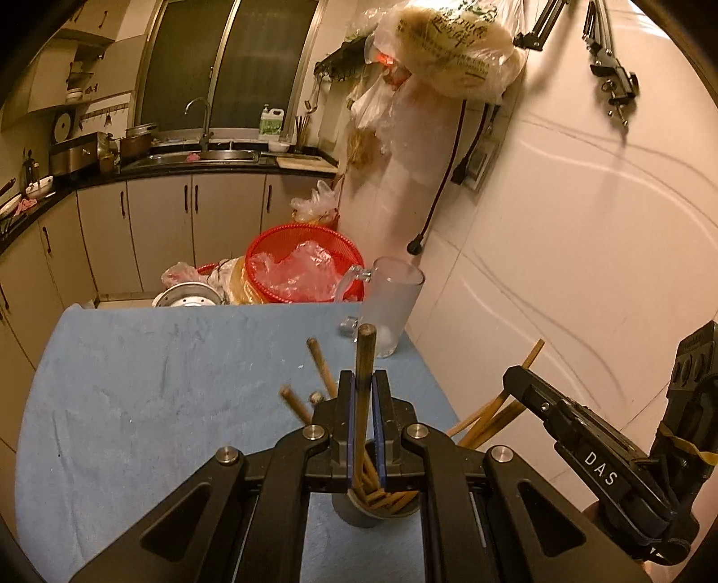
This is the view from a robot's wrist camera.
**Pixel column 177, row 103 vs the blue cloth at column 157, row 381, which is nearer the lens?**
blue cloth at column 157, row 381

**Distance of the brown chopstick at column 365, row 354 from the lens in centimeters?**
11.1

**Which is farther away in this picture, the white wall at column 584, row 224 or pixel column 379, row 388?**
white wall at column 584, row 224

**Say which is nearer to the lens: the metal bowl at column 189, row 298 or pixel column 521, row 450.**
pixel column 521, row 450

